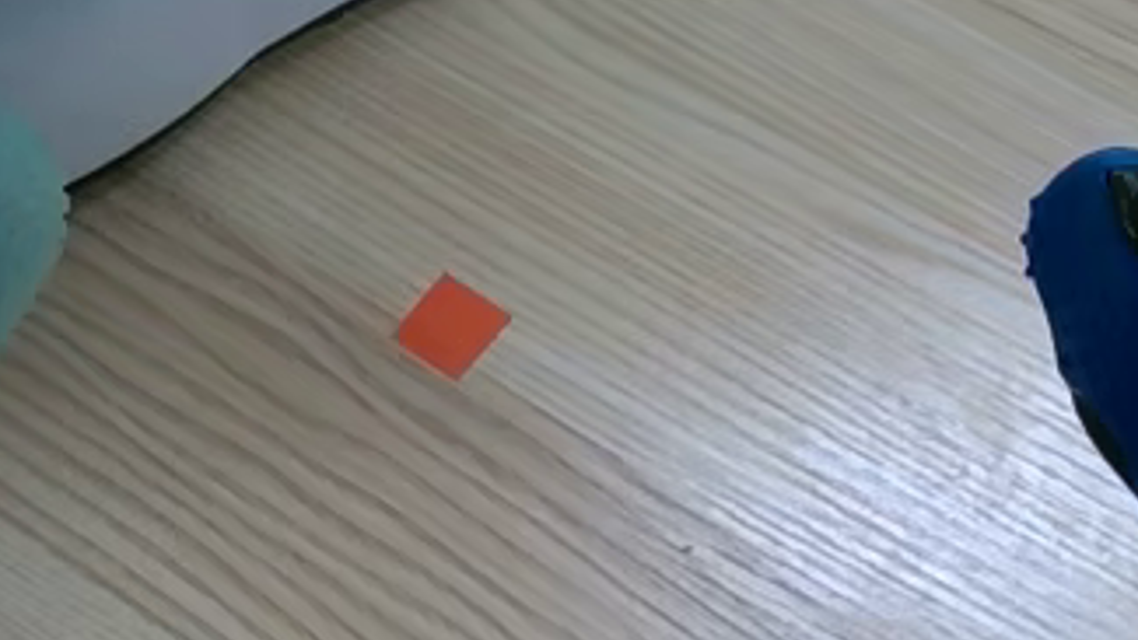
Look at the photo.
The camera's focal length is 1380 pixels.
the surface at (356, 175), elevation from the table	0.0 in
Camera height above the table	11.2 in
